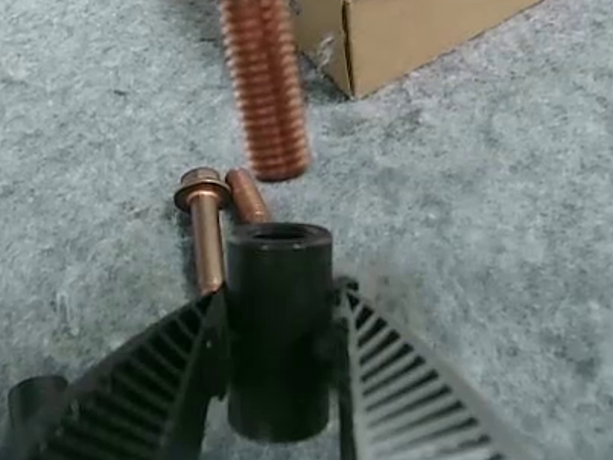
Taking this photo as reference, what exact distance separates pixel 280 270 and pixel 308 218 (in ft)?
0.37

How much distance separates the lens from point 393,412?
0.317ft

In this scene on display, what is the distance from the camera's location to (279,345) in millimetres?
127

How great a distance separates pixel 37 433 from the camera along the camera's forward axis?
9.0cm

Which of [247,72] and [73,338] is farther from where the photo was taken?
[73,338]

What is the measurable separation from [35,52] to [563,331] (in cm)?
26.5

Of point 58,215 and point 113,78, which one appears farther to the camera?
point 113,78

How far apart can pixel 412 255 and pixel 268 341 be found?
10.6 centimetres

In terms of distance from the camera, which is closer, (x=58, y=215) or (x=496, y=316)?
(x=496, y=316)

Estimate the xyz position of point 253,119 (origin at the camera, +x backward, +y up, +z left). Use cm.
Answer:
(-9.8, 1.6, 0.8)

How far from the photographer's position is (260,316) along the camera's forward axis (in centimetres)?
12.7

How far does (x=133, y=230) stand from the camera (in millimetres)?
247

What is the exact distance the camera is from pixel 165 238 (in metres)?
0.24

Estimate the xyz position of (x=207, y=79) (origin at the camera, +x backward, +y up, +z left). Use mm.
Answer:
(-292, 65, 43)

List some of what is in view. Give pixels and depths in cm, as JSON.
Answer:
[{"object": "upright black sleeve", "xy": [279, 358], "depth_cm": 12.7}]

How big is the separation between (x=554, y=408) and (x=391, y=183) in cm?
9.0

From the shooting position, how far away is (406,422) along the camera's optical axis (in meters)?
0.09

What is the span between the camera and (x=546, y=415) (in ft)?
0.62
